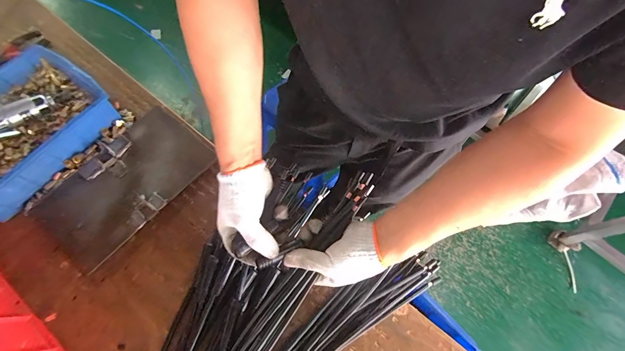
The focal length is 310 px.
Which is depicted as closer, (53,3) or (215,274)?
(215,274)

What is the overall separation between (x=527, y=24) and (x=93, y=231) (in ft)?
2.19

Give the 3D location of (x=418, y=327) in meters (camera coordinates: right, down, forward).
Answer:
(0.179, 0.257, 0.530)

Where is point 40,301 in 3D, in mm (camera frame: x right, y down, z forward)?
(-451, 209, 519)

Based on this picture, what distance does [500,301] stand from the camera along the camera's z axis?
1.29 meters

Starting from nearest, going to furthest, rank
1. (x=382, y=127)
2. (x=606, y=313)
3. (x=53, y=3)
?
(x=382, y=127)
(x=606, y=313)
(x=53, y=3)

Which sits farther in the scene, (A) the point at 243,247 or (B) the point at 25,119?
(B) the point at 25,119

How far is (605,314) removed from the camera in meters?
1.25

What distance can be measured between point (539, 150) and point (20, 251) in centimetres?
77.6

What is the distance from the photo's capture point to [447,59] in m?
0.28

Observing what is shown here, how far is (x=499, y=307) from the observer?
50.08 inches

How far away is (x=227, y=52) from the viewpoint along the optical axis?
37.9cm

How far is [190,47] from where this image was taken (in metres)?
0.38

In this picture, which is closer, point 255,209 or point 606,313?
point 255,209

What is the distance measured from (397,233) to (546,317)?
128.5 cm

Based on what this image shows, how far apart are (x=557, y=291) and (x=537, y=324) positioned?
195mm

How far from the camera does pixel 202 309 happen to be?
48.6 centimetres

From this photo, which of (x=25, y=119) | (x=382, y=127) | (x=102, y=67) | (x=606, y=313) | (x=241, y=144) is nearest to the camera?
(x=241, y=144)

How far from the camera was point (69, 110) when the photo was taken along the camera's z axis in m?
0.61

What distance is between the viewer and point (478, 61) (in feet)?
0.87

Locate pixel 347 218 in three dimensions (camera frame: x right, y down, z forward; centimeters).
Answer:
(5.1, 6.4, 45.9)

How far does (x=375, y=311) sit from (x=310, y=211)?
20.4cm
